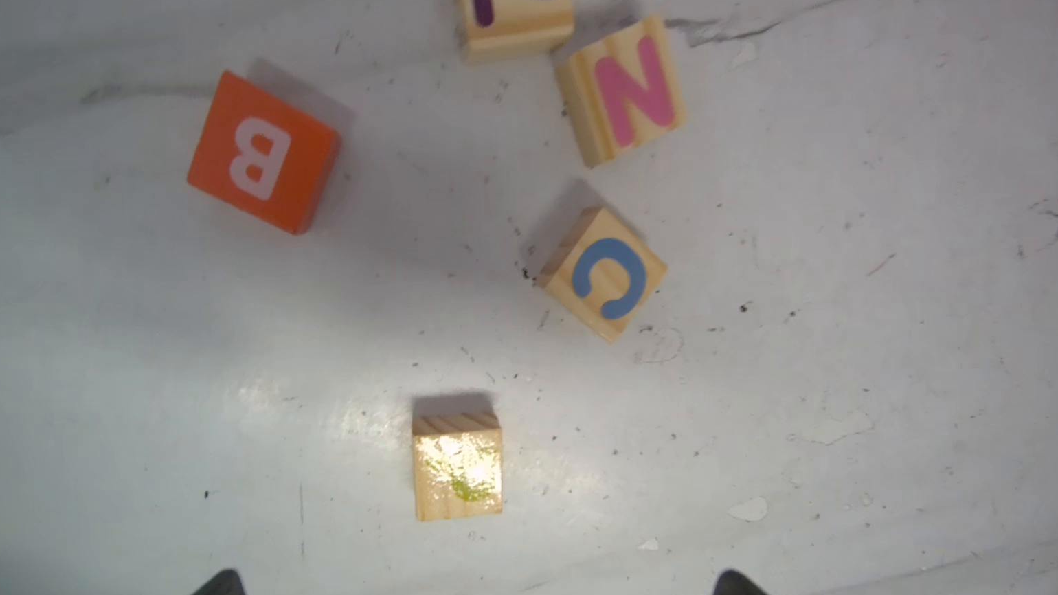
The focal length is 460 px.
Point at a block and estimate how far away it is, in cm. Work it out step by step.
Location: (264, 159)
Opposite edges: (238, 208), (287, 104)
Size in pixels = √((287 − 238)² + (208 − 104)²) = 115 px
Real size ≈ 2.9 cm
Distance = focal length × real size / size in pixels = 460 × 2.9 / 115 = 11.6 cm
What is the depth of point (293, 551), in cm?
16.8
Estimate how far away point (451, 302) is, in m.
0.155
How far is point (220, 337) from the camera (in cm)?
14.6
